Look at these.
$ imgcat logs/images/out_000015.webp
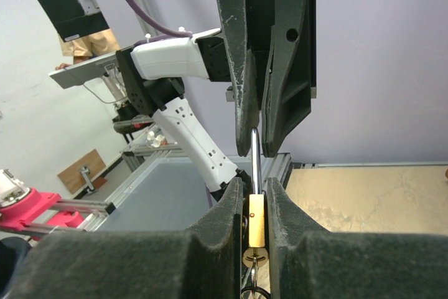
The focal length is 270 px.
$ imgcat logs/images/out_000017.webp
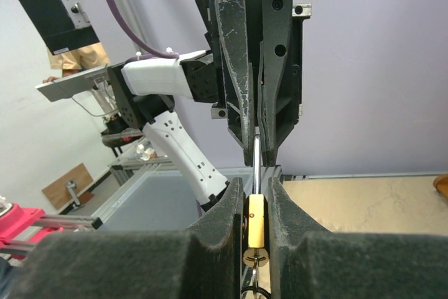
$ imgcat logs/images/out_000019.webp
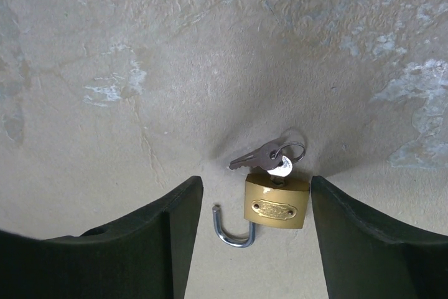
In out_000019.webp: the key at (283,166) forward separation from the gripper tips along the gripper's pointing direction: 0.7 centimetres.
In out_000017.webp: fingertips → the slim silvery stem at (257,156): 1.5 centimetres.
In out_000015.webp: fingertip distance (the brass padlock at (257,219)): 3.2 centimetres.
